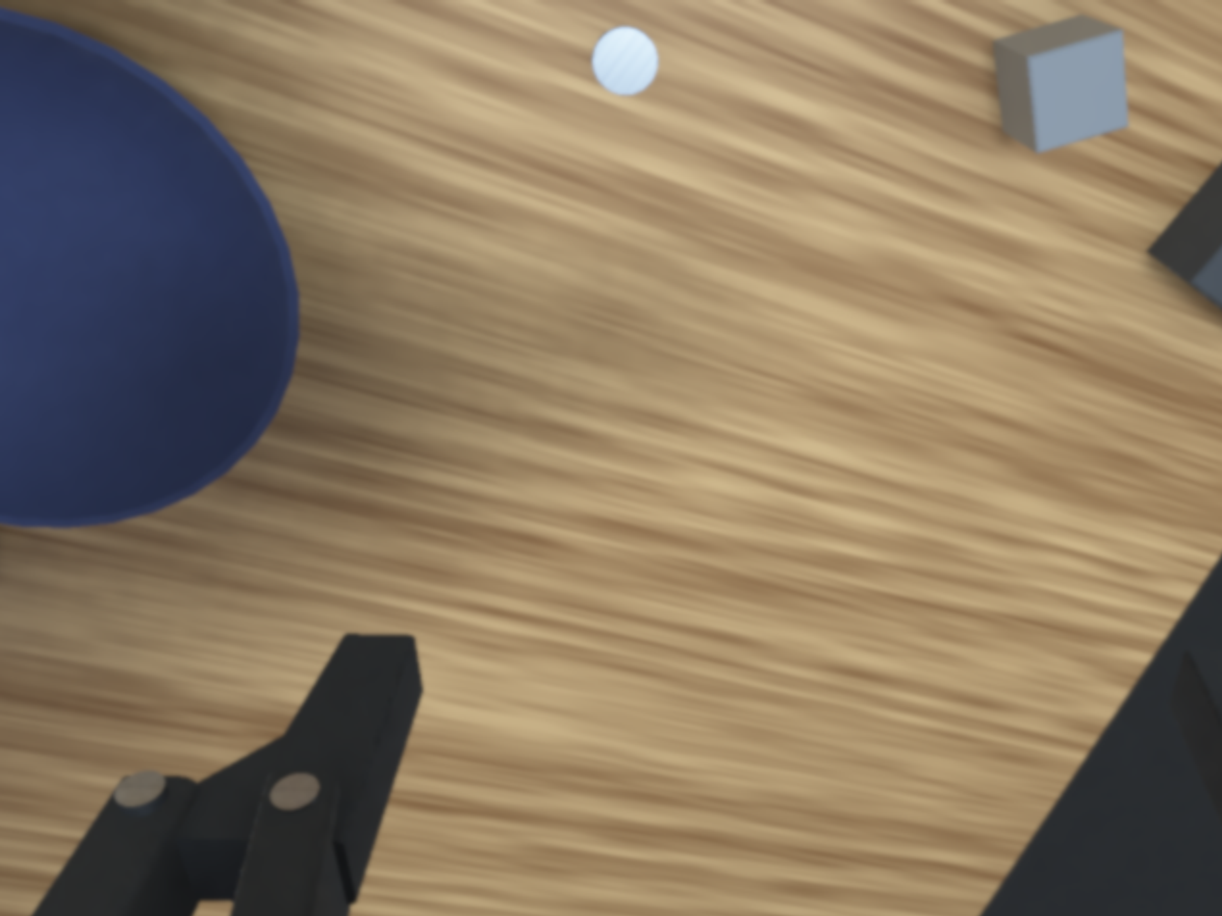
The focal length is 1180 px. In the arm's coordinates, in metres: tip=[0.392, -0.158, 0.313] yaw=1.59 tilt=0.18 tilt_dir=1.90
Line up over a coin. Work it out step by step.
Coin: at (624, 60)
Spot straight below the gripper: (607, 130)
Offset right in the image ≈ 0.005 m
Offset up in the image ≈ 0.022 m
Image right, in the arm's axes = (cos(yaw), sin(yaw)) = (cos(1.59), sin(1.59)) = (-0.019, 1.000)
Image up, in the arm's axes = (-sin(yaw), cos(yaw)) = (-1.000, -0.019)
Move = offset right × image right + offset up × image up = 0.005 × (-0.019, 1.000) + 0.022 × (-1.000, -0.019) = (-0.022, 0.005) m
Target = tip + move = (0.392, -0.158) + (-0.022, 0.005) = (0.370, -0.153) m
Distance to move = √((-0.022)² + 0.005²) = 0.023 m
Lined up before the move (within 0.02 m)? 0.023 ≥ 0.02, so no
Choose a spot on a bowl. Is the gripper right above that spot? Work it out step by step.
Bowl: at (74, 278)
Spot straight below the gripper: (607, 130)
Offset right in the image ≈ -0.165 m
Offset up in the image ≈ -0.039 m
Image right, in the arm's axes = (cos(yaw), sin(yaw)) = (cos(1.59), sin(1.59)) = (-0.019, 1.000)
Image up, in the arm's axes = (-sin(yaw), cos(yaw)) = (-1.000, -0.019)
Move = offset right × image right + offset up × image up = -0.165 × (-0.019, 1.000) + (-0.039) × (-1.000, -0.019) = (0.042, -0.164) m
Target = tip + move = (0.392, -0.158) + (0.042, -0.164) = (0.434, -0.322) m
Distance to move = √(0.042² + (-0.164)²) = 0.169 m
Lined up (within 0.02 m)? 0.169 ≥ 0.02, so no
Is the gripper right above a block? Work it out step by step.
Block: at (1061, 81)
Spot straight below the gripper: (607, 130)
Offset right in the image ≈ 0.134 m
Offset up in the image ≈ 0.019 m
Image right, in the arm's axes = (cos(yaw), sin(yaw)) = (cos(1.59), sin(1.59)) = (-0.019, 1.000)
Image up, in the arm's axes = (-sin(yaw), cos(yaw)) = (-1.000, -0.019)
Move = offset right × image right + offset up × image up = 0.134 × (-0.019, 1.000) + 0.019 × (-1.000, -0.019) = (-0.022, 0.134) m
Target = tip + move = (0.392, -0.158) + (-0.022, 0.134) = (0.370, -0.024) m
Distance to move = √((-0.022)² + 0.134²) = 0.136 m
Lined up (within 0.02 m)? 0.136 ≥ 0.02, so no
